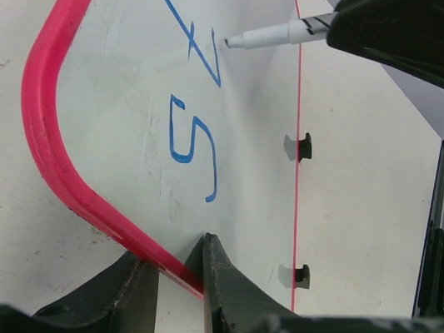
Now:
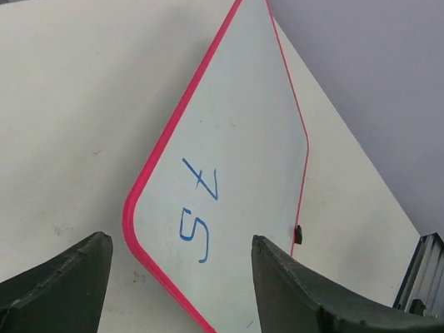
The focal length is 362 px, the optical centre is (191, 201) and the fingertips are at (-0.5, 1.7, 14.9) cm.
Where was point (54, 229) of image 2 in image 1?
out of view
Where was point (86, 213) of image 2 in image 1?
[0, 154]
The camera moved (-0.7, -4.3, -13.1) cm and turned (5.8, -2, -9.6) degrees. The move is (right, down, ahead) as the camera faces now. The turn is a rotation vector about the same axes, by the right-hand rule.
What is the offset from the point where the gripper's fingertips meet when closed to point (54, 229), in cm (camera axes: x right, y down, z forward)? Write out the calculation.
Same point in image 1: out of view, so can't triangulate
Depth by eye ~ 37.1 cm
Right of the camera = (x - centre x) * depth / focal length = (54 - 191) * 37.1 / 362 = -14.0 cm
Down from the camera = (y - centre y) * depth / focal length = (229 - 201) * 37.1 / 362 = 2.9 cm
From the fingertips = (right, down, depth) - fingertips = (-14.0, 2.9, 37.1) - (-0.5, 1.7, 14.9) = (-13.5, 1.2, 22.2) cm
If I closed now, would that point be between the fingertips? no
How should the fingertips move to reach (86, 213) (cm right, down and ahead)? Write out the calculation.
Same point in image 1: (0, 154)
Lens distortion: small
With the camera's turn undone = (0, 154) rotated by (-5.8, 2, 9.6) degrees = (25, 162)
Shift in x = 25 - 86 = -61 px
Pixels from centre = 25 - 191 = -166 px
Depth = (focal length * move right - pixels from centre * move ahead) / shift = (362 * (-0.7) - (-166) * (-13.1)) / (-61) = (-253.4 - 2174.6) / (-61) = -2428 / (-61) = 39.8 cm
Right of the camera = (x - centre x) * depth / focal length = (86 - 191) * 39.8 / 362 = -11.5 cm
Down from the camera = (y - centre y) * depth / focal length = (213 - 201) * 39.8 / 362 = 1.3 cm
From the fingertips = (right, down, depth) - fingertips = (-11.5, 1.3, 39.8) - (-0.5, 1.7, 14.9) = (-11.0, -0.4, 24.9) cm
If I closed now, would that point be between the fingertips? no
